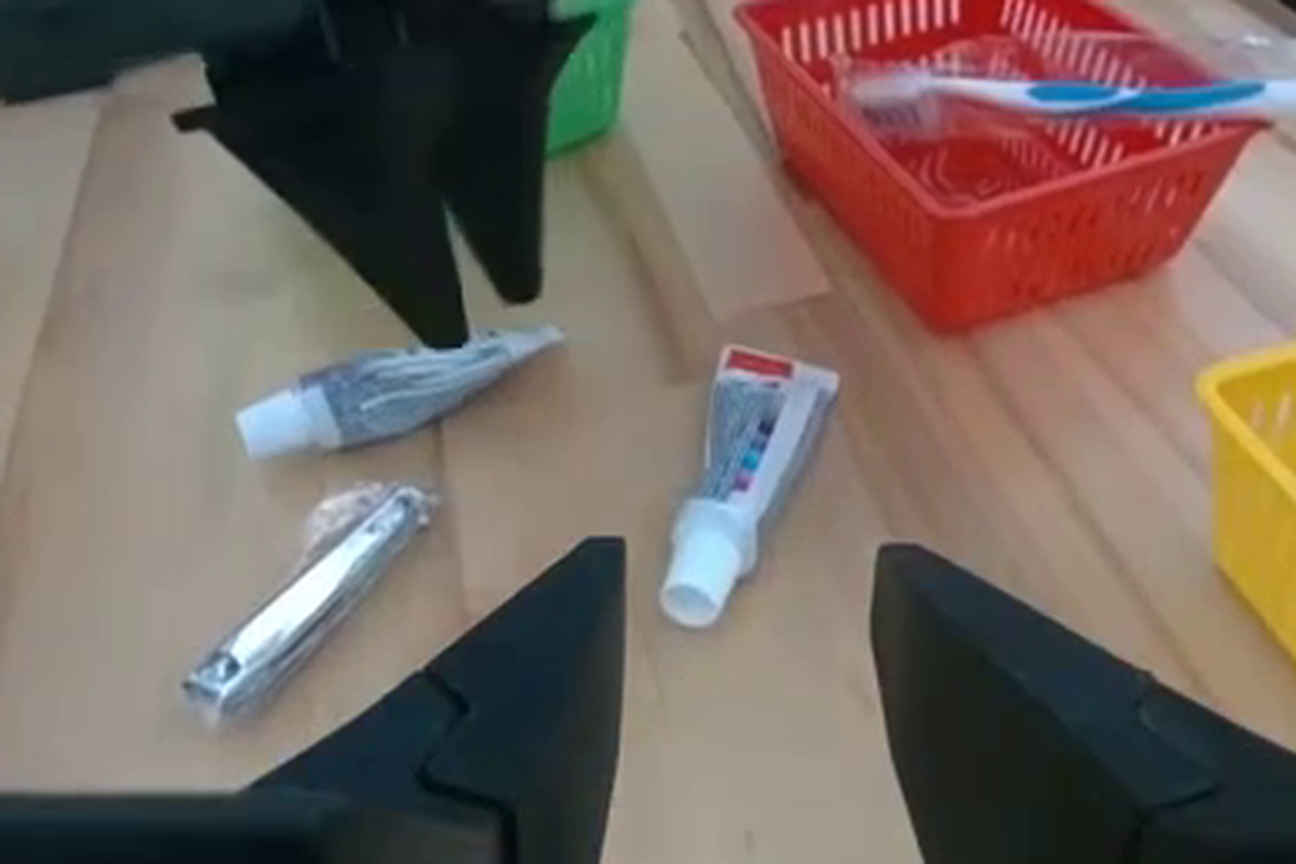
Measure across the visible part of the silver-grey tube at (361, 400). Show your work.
Real size ≈ 8.7 cm
Opposite edges: (240, 431), (526, 360)
Size in pixels = sqrt((526 - 240)^2 + (431 - 360)^2) = 295 px
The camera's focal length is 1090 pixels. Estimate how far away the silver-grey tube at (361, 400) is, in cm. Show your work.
Depth = focal length * real size / size in pixels = 1090 * 8.7 / 295 = 32.1 cm
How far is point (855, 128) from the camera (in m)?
0.331
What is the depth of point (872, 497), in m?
0.297
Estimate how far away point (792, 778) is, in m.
0.242
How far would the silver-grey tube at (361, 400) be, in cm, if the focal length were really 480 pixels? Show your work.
Depth = focal length * real size / size in pixels = 480 * 8.7 / 295 = 14.2 cm
